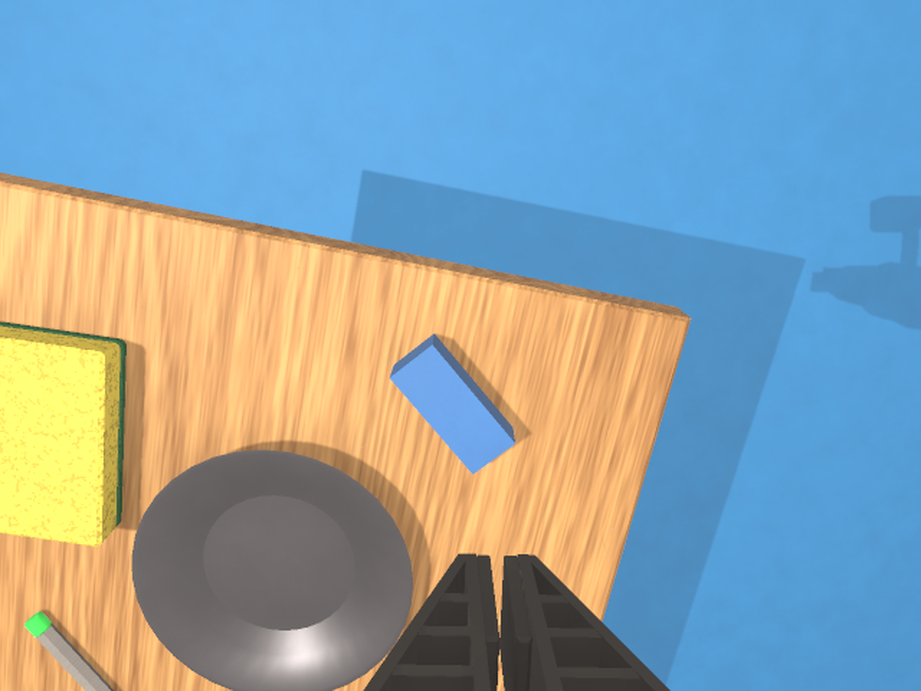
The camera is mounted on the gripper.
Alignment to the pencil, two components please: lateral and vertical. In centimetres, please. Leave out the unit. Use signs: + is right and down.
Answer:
[-21.9, 20.8]
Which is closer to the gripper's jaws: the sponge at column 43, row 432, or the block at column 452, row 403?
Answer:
block
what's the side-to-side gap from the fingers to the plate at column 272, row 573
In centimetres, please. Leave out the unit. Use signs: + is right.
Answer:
-10.0
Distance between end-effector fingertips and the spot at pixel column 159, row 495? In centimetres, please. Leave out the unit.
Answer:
30.5
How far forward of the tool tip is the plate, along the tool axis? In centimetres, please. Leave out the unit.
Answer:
25.7
